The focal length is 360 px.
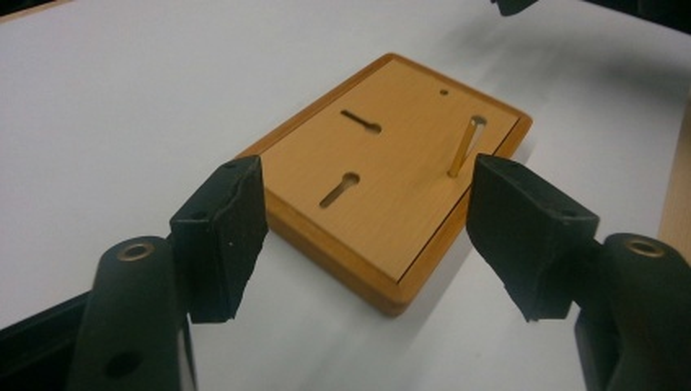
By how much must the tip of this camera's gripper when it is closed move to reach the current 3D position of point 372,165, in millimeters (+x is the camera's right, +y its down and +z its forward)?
(10, -13, 94)

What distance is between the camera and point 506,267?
0.088 m

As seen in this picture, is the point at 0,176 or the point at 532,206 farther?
the point at 0,176

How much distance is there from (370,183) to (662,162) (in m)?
0.230

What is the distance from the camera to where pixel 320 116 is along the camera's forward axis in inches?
8.85

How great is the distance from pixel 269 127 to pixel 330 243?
113mm

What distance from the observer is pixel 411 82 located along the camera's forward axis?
25.7 cm

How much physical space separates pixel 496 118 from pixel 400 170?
0.090 metres

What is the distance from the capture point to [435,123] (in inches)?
9.06

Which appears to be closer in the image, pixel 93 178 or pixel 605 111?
pixel 93 178

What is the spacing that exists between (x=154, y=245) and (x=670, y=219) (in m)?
0.288

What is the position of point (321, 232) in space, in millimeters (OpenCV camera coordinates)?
(-12, 18, 176)

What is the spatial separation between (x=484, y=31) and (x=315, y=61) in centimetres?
19.0

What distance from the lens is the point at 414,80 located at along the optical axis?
26.0 cm

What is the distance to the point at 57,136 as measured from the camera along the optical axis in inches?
9.01

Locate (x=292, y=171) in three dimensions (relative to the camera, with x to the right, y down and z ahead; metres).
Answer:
(-0.029, -0.013, 0.194)

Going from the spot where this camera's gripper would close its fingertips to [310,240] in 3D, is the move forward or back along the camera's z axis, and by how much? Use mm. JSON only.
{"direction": "forward", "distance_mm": 68}

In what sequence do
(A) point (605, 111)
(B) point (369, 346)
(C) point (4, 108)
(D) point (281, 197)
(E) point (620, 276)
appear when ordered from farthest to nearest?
(A) point (605, 111) > (C) point (4, 108) > (D) point (281, 197) > (B) point (369, 346) > (E) point (620, 276)

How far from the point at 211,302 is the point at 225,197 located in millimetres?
23

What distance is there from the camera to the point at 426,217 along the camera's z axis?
0.182 meters

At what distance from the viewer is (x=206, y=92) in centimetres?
26.9

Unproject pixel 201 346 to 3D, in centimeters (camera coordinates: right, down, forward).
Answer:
(-6.4, 6.7, 15.6)

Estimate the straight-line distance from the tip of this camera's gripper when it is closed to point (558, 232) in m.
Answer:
0.054

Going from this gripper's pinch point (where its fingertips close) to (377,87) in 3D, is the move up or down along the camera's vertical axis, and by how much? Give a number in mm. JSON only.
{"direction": "up", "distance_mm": 72}

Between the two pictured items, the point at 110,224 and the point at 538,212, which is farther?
the point at 110,224

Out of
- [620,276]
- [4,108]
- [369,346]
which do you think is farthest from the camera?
[4,108]

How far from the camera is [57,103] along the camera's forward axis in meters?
0.249
